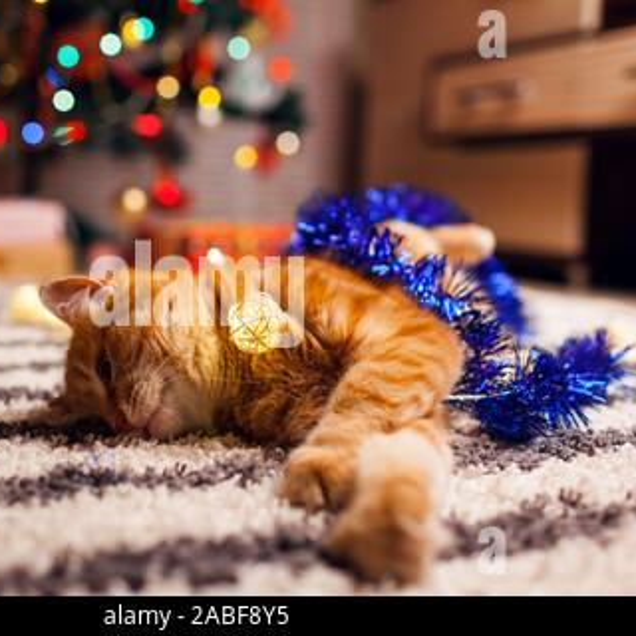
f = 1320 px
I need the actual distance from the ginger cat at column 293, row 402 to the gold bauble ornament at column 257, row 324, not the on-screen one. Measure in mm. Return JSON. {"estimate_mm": 61}
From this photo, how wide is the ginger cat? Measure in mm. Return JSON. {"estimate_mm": 165}
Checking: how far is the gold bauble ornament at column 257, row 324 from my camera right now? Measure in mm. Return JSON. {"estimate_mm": 926}
